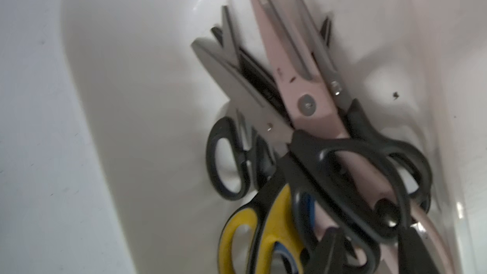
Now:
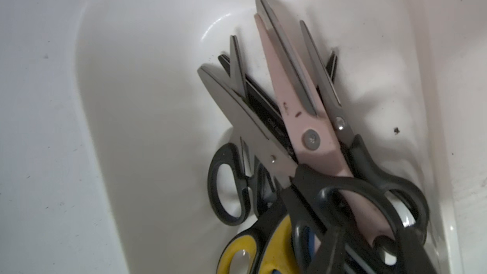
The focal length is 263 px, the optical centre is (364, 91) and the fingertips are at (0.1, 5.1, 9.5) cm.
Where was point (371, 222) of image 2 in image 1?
[372, 185]
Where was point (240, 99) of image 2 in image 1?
[234, 70]
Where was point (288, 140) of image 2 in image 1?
[284, 108]
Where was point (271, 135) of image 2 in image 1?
[267, 104]
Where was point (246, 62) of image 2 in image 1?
[239, 33]
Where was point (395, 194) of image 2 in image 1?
[396, 159]
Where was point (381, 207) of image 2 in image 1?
[381, 166]
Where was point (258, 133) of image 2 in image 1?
[253, 102]
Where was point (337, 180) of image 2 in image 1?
[335, 143]
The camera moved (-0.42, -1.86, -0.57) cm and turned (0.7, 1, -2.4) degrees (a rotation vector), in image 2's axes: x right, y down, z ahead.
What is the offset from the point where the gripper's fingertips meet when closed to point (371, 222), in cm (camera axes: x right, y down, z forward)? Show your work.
Match in image 1: (372, 185)
Lens distortion: small, but non-square pixels can throw off triangulation
Depth ≈ 14.0 cm
Right of the camera ≈ 0.4 cm
Down from the camera ≈ 6.5 cm
From the fingertips = (right, down, depth) - fingertips = (0.4, 6.5, 14.0) - (0.1, 5.1, 9.5) = (0.3, 1.4, 4.5) cm
Is that point where the fingertips would close? no
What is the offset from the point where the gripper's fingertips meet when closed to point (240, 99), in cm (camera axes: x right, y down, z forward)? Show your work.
Match in image 1: (234, 70)
Lens distortion: small
Without the rotation = (234, 70) rotated by (-0.7, -1, 2.4) degrees = (229, 67)
Shift in y = 67 - 99 = -32 px
Pixels from centre = 67 - 91 = -24 px
Depth = (focal length × move down - pixels from centre × move ahead) / shift = (263 × (-1.86) - (-24) × (-0.57)) / (-32) = (-489.18 - 13.68) / (-32) = -502.86 / (-32) = 15.7 cm
Right of the camera = (x - centre x) × depth / focal length = (240 - 364) × 15.7 / 263 = -7.4 cm
Down from the camera = (y - centre y) × depth / focal length = (99 - 91) × 15.7 / 263 = 0.5 cm
From the fingertips = (right, down, depth) - fingertips = (-7.4, 0.5, 15.7) - (0.1, 5.1, 9.5) = (-7.5, -4.6, 6.2) cm
Is that point where the fingertips would close? no
